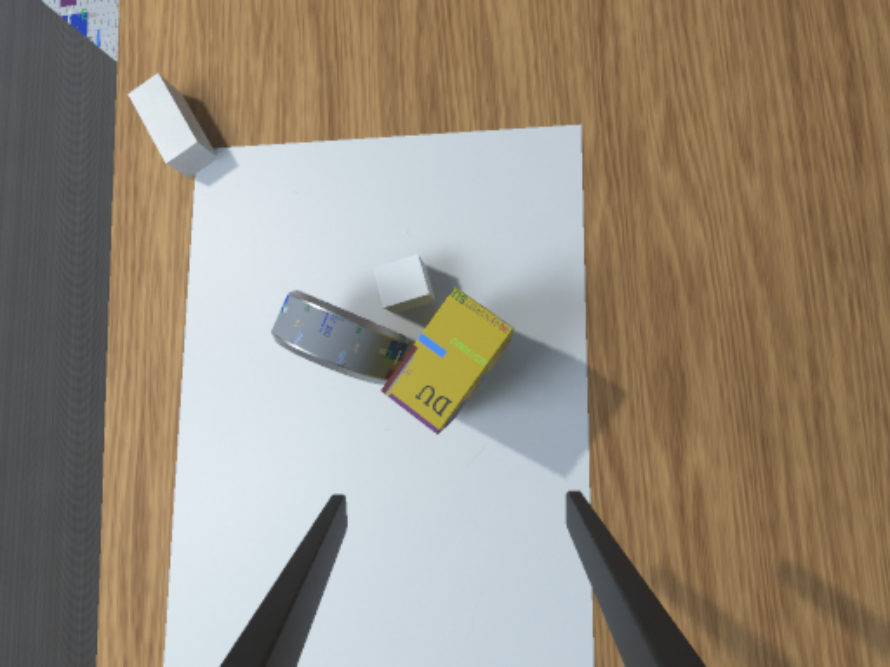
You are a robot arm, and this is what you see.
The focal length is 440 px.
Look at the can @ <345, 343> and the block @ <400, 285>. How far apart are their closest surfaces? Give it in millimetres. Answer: 12
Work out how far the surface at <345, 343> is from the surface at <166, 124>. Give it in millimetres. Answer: 254
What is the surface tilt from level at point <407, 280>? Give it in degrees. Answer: 0
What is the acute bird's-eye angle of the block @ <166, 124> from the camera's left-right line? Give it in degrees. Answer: 58
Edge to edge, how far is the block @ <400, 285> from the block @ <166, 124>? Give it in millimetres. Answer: 179
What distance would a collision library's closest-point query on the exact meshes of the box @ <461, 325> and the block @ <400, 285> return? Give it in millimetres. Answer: 24
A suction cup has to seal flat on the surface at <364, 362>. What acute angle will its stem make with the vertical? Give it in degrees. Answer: 45
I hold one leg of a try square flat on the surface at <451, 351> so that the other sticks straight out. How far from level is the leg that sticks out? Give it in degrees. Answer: 90
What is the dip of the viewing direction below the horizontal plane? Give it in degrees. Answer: 81
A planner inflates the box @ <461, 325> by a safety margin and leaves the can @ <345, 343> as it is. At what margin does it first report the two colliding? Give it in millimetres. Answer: 7
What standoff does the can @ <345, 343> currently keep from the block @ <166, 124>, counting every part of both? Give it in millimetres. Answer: 158
